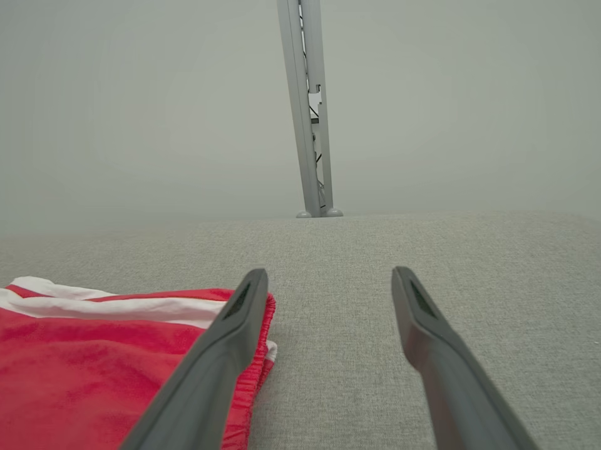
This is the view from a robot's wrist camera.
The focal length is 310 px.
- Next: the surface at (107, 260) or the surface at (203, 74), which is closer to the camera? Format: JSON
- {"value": "surface at (107, 260)"}
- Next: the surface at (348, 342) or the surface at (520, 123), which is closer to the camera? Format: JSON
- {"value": "surface at (348, 342)"}
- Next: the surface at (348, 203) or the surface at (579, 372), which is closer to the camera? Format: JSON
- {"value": "surface at (579, 372)"}
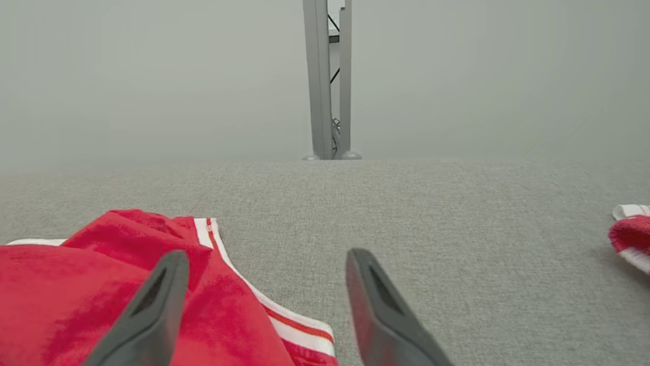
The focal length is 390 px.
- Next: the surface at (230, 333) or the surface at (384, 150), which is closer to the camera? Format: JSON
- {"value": "surface at (230, 333)"}
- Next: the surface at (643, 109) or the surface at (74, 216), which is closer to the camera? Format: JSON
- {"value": "surface at (74, 216)"}
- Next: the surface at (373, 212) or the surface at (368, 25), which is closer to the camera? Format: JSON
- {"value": "surface at (373, 212)"}
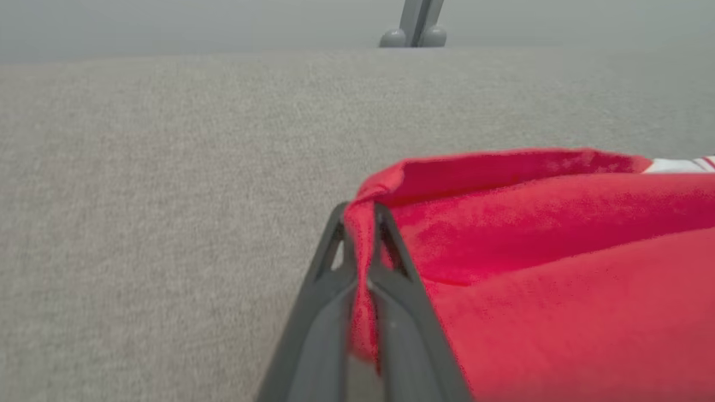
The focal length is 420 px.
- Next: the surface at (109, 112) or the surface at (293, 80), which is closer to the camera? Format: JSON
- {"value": "surface at (109, 112)"}
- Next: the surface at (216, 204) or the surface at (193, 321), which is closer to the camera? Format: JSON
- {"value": "surface at (193, 321)"}
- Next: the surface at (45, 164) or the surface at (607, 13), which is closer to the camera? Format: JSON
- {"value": "surface at (45, 164)"}
